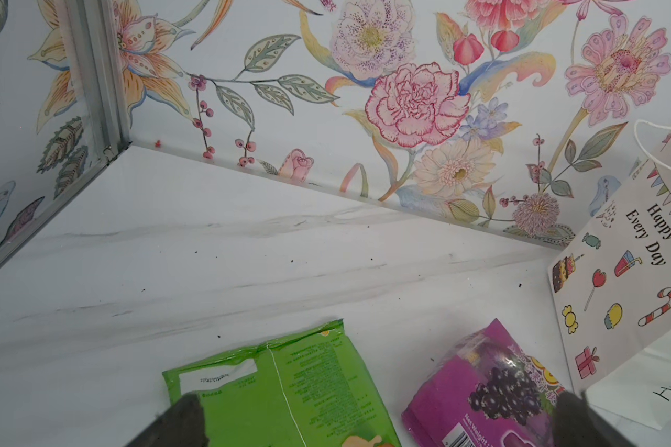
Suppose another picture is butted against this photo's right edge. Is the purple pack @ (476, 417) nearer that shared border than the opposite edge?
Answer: yes
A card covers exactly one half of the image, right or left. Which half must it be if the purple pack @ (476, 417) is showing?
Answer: left
